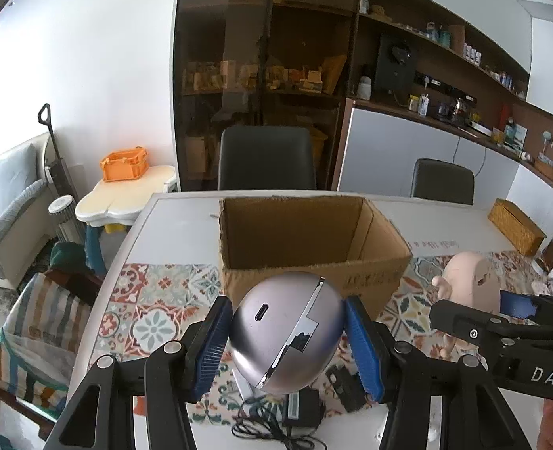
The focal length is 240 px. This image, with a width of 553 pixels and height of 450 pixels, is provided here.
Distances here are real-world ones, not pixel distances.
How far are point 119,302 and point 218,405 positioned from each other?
0.827 ft

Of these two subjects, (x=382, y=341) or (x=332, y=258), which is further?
(x=332, y=258)

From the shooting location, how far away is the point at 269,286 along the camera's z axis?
0.367 feet

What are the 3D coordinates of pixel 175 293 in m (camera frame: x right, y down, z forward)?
(-0.177, 0.116, 0.388)

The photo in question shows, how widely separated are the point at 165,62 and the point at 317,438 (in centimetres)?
171.2

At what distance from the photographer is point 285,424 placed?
206mm

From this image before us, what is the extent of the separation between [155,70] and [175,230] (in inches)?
49.30

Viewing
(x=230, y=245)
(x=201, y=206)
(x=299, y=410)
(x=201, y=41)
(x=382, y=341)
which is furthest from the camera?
(x=201, y=41)

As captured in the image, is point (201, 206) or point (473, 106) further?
point (473, 106)

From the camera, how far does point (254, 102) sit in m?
1.117

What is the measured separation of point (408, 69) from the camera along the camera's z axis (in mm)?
1141

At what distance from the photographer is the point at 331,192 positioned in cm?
71.0

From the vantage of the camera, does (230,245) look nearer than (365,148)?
Yes

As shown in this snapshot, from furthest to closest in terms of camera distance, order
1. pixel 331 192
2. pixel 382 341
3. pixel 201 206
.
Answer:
1. pixel 331 192
2. pixel 201 206
3. pixel 382 341

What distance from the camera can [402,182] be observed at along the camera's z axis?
1.205 meters

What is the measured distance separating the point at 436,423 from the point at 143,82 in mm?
1847

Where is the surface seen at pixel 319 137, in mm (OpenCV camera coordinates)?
(230, -483, 1262)

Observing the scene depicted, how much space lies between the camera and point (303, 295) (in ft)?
0.345

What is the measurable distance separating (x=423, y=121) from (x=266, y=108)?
828 millimetres

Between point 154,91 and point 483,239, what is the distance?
180.1 centimetres

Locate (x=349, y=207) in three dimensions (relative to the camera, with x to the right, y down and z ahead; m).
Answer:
(0.119, -0.030, 0.387)

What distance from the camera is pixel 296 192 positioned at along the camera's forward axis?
2.283 feet

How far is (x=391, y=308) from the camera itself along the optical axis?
383 mm
